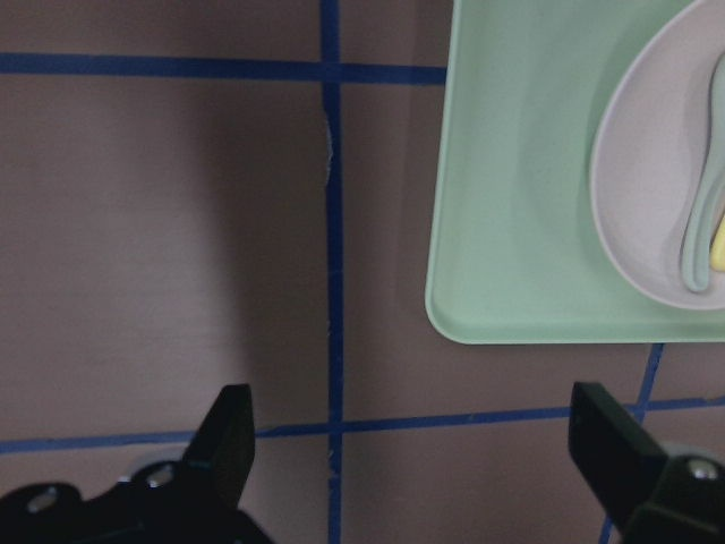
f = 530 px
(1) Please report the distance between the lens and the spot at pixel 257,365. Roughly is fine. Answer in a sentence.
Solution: The distance between the lens and the spot at pixel 257,365 is 35 cm.
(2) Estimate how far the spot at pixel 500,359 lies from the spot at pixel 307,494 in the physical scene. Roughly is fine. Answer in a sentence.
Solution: The spot at pixel 307,494 and the spot at pixel 500,359 are 18 cm apart.
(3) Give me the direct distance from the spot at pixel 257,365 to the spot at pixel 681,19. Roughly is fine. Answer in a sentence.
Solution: A straight line from the spot at pixel 257,365 to the spot at pixel 681,19 would be 32 cm long.
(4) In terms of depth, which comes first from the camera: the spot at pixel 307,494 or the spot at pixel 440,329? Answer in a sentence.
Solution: Depth-wise, of the spot at pixel 307,494 and the spot at pixel 440,329, the nearer is the spot at pixel 440,329.
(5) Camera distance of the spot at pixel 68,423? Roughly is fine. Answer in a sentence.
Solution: In camera coordinates, the spot at pixel 68,423 has a depth of 35 cm.
